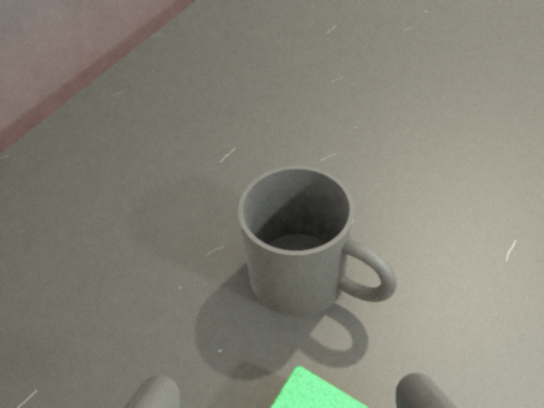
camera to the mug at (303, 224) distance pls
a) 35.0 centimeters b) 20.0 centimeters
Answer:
a
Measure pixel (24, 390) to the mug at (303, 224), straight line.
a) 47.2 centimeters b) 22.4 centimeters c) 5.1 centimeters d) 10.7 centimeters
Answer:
b
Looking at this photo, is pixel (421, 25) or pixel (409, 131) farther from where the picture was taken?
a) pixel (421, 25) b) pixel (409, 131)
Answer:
a
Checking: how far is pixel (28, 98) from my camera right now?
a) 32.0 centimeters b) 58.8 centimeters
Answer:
b
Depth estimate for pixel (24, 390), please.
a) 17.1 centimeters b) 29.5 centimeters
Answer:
b
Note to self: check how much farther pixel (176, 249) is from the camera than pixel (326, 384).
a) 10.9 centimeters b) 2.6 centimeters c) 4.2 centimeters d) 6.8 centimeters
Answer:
a
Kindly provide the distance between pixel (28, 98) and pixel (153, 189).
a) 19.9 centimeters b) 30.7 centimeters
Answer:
b
